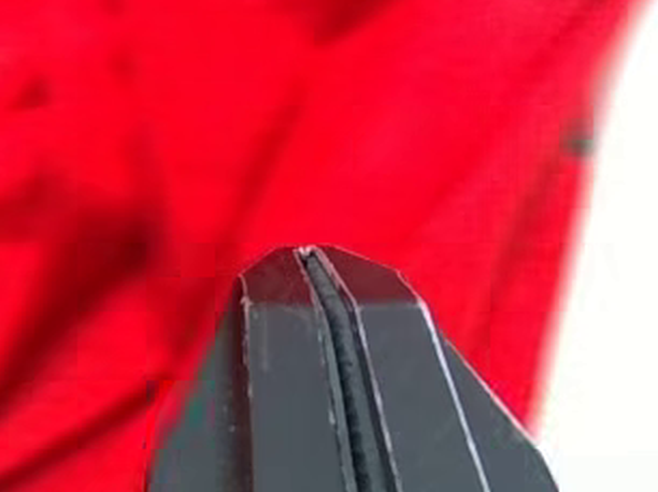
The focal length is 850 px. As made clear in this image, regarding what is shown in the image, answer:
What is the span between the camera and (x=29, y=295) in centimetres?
9.7

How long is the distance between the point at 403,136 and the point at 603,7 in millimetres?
45

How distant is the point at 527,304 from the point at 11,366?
0.206 ft

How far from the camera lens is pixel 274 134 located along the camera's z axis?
112mm

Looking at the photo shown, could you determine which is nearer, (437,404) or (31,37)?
(437,404)

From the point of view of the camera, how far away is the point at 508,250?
0.111 metres

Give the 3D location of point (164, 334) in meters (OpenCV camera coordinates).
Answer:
(-0.020, 0.010, 0.099)

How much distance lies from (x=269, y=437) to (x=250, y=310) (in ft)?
0.046

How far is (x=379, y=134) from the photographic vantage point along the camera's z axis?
114 mm

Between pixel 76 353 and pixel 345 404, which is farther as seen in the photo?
pixel 76 353

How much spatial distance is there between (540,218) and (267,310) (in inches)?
2.08

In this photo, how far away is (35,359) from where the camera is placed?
0.312ft

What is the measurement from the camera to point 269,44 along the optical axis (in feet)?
0.381

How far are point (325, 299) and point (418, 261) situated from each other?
31 mm

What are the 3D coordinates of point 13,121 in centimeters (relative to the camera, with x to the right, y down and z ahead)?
(-4.1, -1.6, 10.5)

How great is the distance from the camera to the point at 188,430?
65 millimetres

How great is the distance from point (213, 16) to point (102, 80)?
0.018 metres

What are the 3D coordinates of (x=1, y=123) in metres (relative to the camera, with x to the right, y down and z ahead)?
(-0.043, -0.016, 0.105)

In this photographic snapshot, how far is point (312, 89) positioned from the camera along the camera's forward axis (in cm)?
11.7

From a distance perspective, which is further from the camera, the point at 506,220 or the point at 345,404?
the point at 506,220

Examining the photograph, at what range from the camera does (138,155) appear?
105 millimetres
